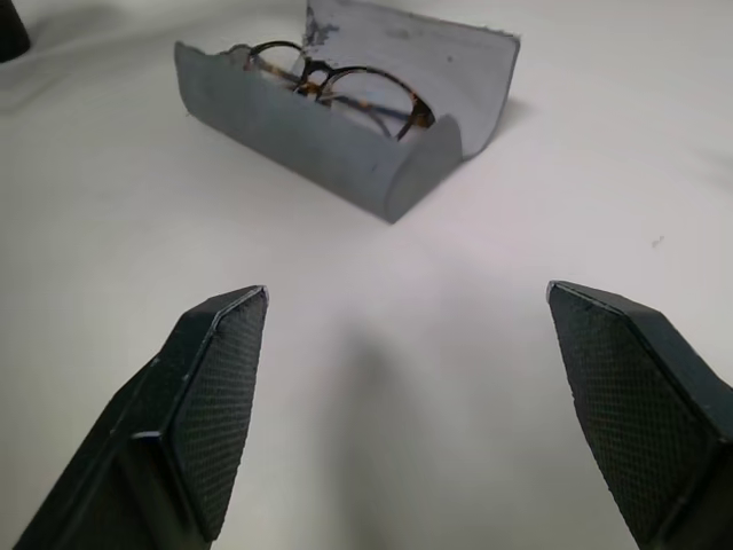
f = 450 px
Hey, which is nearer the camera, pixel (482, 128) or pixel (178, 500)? pixel (178, 500)
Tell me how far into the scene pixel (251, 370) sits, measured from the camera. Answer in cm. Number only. 8.9
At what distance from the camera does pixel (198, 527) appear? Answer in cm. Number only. 6.5
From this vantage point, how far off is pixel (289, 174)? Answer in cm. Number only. 22.0
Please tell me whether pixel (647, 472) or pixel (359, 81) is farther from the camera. pixel (359, 81)
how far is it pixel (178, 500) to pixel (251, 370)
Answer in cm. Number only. 3.0
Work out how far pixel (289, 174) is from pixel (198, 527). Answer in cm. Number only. 17.7
